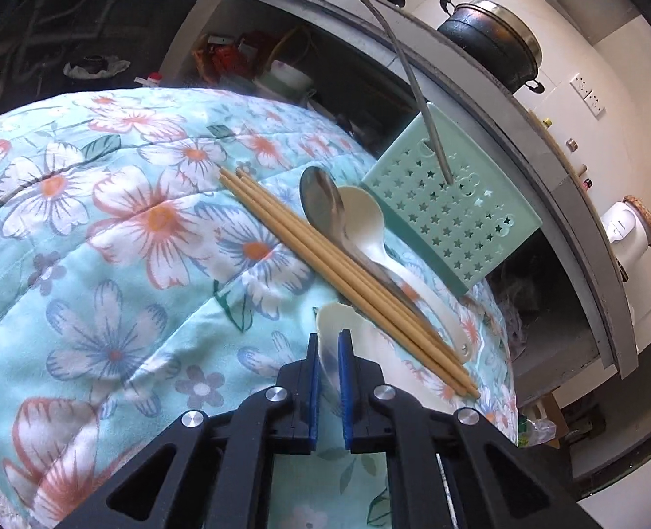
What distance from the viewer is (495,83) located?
31.5 cm

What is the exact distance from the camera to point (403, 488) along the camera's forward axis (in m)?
0.04

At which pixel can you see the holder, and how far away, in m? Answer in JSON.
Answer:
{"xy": [459, 208], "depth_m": 0.261}

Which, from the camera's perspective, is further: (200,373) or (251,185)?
(251,185)

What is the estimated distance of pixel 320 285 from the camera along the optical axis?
0.16 meters

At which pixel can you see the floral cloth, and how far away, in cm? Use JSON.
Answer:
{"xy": [122, 257], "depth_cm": 8.2}

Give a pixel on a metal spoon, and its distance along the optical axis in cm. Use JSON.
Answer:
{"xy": [326, 204], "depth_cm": 20.1}

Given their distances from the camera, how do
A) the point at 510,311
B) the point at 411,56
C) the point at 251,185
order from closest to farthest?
the point at 251,185 < the point at 411,56 < the point at 510,311

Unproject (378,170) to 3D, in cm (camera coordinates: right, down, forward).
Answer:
(5.7, -10.2, 28.2)

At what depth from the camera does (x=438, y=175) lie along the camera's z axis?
259 millimetres

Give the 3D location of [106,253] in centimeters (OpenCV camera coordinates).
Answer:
(-8.2, -0.5, 7.8)

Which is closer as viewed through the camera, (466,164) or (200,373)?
(200,373)

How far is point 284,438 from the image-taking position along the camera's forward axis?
0.06 metres

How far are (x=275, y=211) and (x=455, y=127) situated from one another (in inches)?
8.19

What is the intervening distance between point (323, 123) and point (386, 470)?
1.591 ft

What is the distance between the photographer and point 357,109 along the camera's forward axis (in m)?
0.83

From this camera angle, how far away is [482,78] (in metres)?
0.32

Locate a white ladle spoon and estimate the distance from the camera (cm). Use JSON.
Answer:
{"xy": [375, 235], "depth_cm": 22.5}

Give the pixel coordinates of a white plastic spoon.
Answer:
(337, 323)

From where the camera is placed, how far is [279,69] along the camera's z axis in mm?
656

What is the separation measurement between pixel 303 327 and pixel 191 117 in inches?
7.27

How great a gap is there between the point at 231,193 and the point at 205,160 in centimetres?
3.2
